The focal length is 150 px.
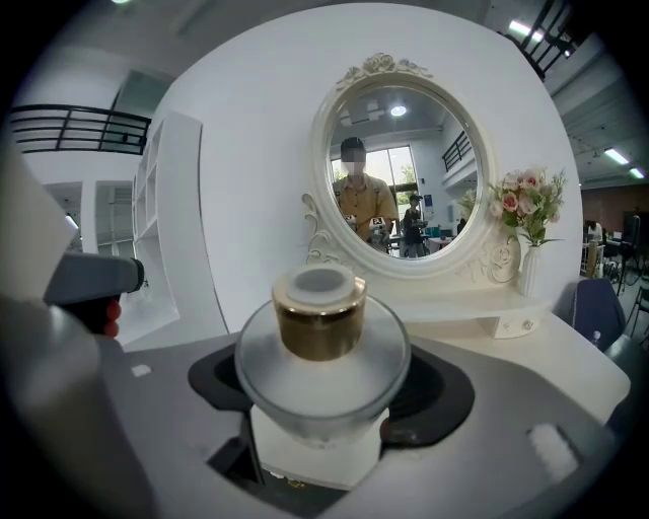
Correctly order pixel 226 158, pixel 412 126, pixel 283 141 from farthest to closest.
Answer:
pixel 226 158 → pixel 283 141 → pixel 412 126

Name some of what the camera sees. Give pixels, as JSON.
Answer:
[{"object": "gold cap", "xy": [319, 316]}]

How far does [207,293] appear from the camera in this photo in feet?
2.383

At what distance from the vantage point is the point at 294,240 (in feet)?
1.724

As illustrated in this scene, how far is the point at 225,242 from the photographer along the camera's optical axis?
2.174 feet

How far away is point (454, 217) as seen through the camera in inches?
13.69

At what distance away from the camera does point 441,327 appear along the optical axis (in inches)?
13.46

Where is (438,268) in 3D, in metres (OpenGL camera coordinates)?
(0.295, -0.029, -0.347)

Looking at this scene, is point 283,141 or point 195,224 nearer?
point 283,141

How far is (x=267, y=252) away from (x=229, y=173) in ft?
1.393

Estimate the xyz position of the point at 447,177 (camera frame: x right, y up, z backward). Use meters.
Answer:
(0.343, 0.223, -0.334)

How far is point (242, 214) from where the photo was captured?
0.591m

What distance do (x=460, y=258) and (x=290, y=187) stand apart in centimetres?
55.9

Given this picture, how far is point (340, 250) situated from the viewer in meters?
0.434

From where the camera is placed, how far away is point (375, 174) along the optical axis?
0.397 metres

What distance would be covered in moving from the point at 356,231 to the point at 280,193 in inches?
12.04

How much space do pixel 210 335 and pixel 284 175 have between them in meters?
0.920

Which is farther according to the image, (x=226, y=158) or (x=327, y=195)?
(x=226, y=158)
